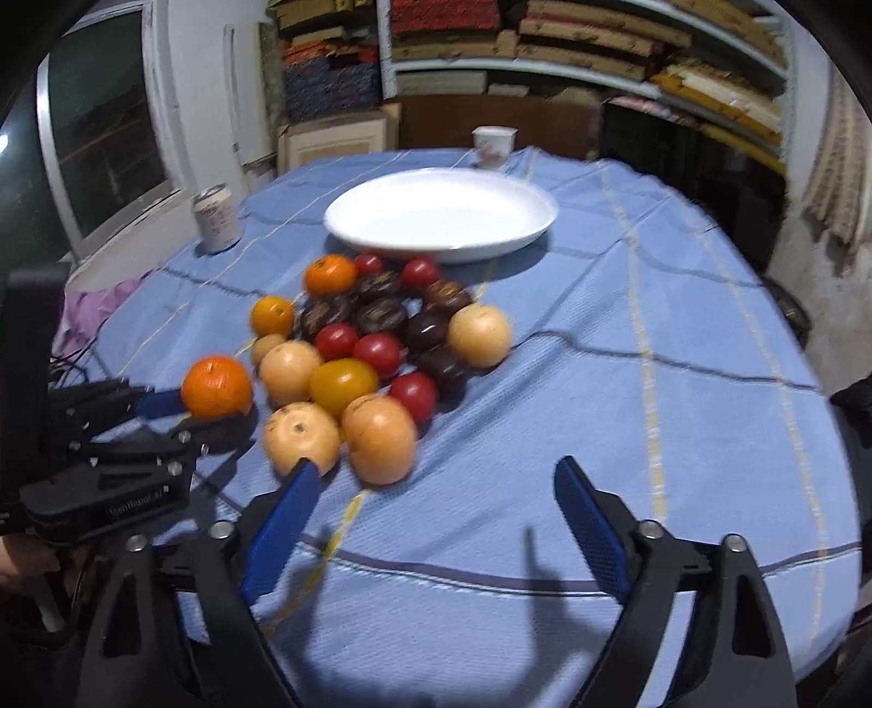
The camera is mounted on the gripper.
Distance of the red tomato at x=413, y=389 from the lens, in centimeters? Leave out the unit.

17.7

Which object, the paper cup at x=495, y=141 or the white plate at x=443, y=214, has more distance to the camera?

paper cup

Would a 2 cm slot accommodate the tan oval fruit at x=380, y=431 widthwise? Answer yes or no.

No.

